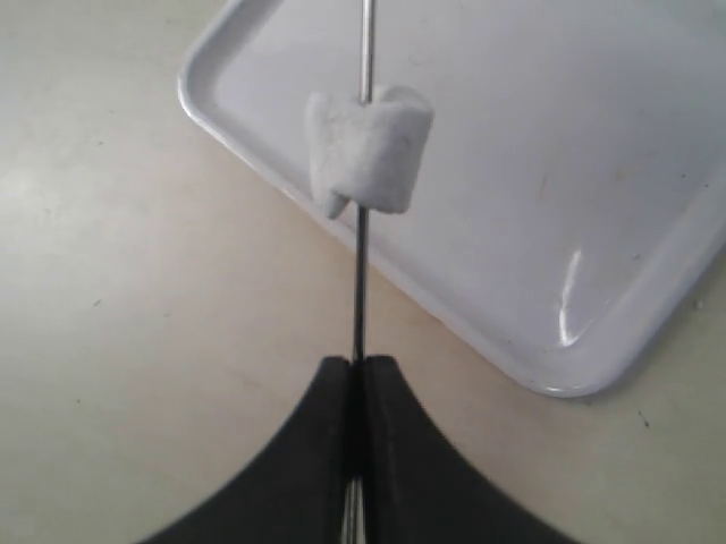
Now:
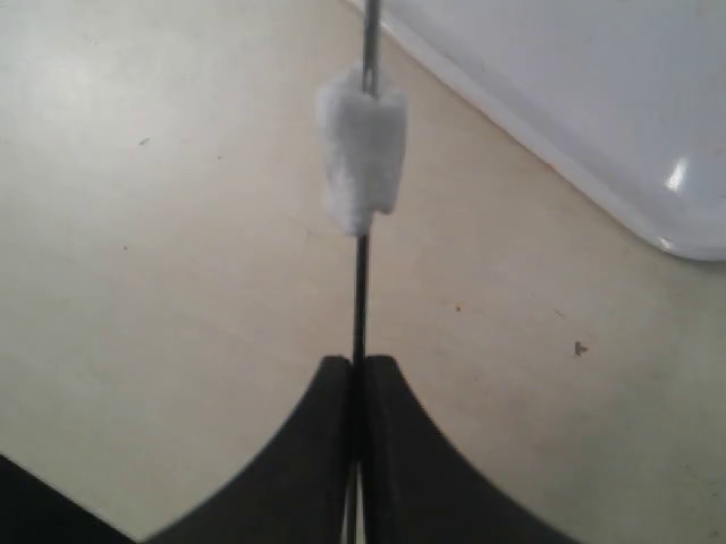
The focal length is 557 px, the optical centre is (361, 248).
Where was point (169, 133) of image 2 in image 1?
[120, 294]
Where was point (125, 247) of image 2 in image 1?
[76, 400]
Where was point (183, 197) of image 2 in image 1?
[131, 352]
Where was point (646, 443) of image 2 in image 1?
out of view
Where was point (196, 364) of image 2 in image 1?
[142, 510]
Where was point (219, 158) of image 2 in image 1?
[164, 315]
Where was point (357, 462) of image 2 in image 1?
on the gripper
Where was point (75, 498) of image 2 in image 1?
out of view
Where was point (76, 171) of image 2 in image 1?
[32, 331]
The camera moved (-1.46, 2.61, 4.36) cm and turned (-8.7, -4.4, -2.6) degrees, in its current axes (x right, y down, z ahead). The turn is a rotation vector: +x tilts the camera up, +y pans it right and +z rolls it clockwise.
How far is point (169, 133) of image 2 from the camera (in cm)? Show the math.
Same point in image 1: (120, 294)
Lens distortion: small
Corrected for the turn = (120, 294) rotated by (8.7, 4.4, 2.6) degrees = (169, 199)
Shift in y = 199 - 133 = 66 px
Pixels from centre = 199 - 248 = -49 px
Depth = (focal length * move down - pixels from centre * move ahead) / shift = (557 * 2.61 - (-49) * 4.36) / 66 = (1453.77 - (-213.64)) / 66 = 1667.41 / 66 = 25.3 cm
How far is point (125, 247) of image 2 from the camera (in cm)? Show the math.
Same point in image 1: (76, 400)
Lens distortion: small
Corrected for the turn = (76, 400) rotated by (8.7, 4.4, 2.6) degrees = (131, 297)
Shift in y = 297 - 247 = 50 px
Pixels from centre = 297 - 248 = 49 px
Depth = (focal length * move down - pixels from centre * move ahead) / shift = (557 * 2.61 - 49 * 4.36) / 50 = (1453.77 - 213.64) / 50 = 1240.13 / 50 = 24.8 cm
